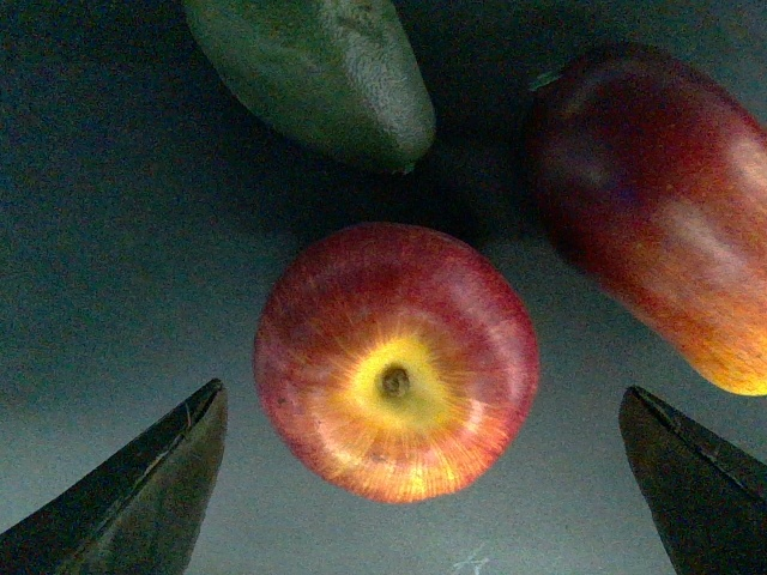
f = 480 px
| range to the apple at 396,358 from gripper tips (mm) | 17 |
